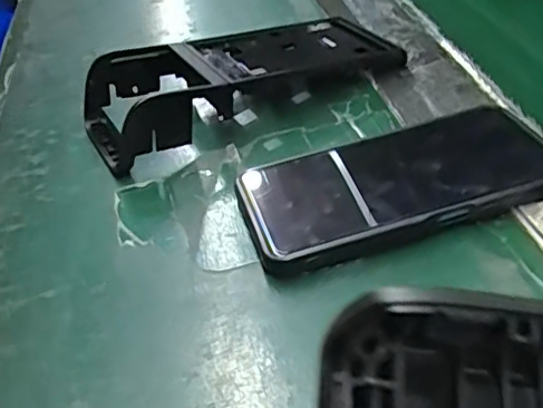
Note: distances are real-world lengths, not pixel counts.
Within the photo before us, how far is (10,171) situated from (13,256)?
0.303 feet

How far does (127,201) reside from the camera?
1.219 feet

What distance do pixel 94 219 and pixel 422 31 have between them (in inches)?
12.01

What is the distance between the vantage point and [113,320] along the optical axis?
298 millimetres

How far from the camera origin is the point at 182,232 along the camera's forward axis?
0.34m

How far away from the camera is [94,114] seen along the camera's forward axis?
441 millimetres

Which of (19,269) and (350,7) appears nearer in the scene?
(19,269)

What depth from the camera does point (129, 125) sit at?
0.38 metres

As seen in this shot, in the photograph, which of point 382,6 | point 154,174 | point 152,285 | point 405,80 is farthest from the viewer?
point 382,6

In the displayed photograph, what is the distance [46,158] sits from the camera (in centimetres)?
42.0

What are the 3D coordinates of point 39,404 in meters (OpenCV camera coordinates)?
(-0.096, 0.083, 0.266)

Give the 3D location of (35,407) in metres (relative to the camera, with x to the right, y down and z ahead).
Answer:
(-0.097, 0.084, 0.265)

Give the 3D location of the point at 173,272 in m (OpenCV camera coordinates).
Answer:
(-0.049, 0.034, 0.316)

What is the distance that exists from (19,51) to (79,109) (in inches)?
6.86

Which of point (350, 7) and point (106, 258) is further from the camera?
point (350, 7)

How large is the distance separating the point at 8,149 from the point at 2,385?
0.21 metres

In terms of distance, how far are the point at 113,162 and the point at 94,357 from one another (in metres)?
0.15

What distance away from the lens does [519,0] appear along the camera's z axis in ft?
2.12

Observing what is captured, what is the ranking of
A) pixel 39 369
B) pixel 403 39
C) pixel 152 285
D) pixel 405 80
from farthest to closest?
pixel 403 39 > pixel 405 80 > pixel 152 285 > pixel 39 369

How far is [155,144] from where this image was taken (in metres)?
0.39

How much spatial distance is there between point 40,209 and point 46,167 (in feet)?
0.15

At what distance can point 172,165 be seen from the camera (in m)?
0.39

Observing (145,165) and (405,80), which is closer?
(145,165)
